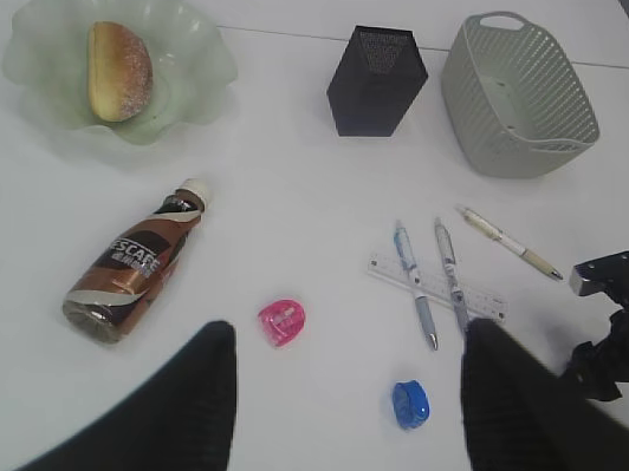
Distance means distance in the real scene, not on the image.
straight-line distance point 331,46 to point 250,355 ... 43.3 centimetres
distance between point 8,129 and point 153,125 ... 13.2 centimetres
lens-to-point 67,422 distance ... 47.0 centimetres
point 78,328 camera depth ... 50.4 centimetres
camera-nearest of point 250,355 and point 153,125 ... Point 250,355
